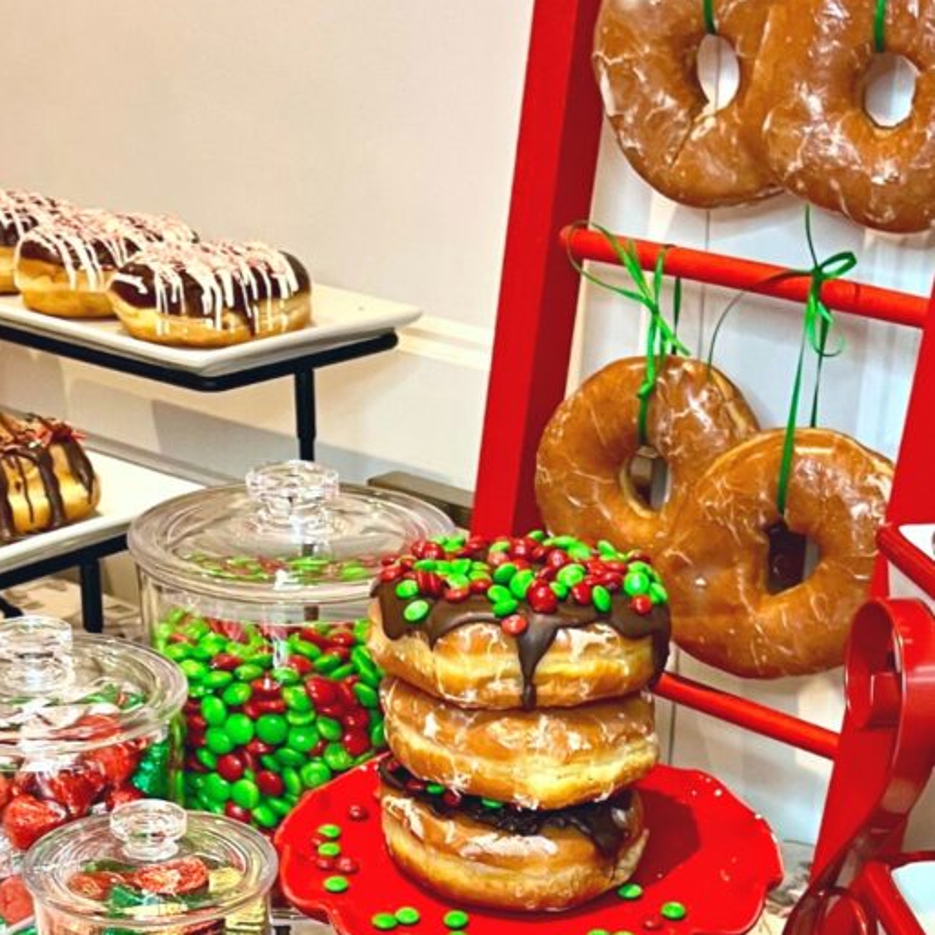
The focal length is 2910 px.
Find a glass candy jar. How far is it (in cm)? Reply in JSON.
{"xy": [270, 626], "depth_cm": 118.5}
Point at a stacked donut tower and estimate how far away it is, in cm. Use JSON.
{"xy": [519, 715], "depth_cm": 106.4}
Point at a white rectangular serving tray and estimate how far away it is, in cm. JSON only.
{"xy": [108, 331], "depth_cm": 141.9}
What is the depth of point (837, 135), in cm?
112.0
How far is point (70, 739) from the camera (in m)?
1.091
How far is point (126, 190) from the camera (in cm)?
162.8
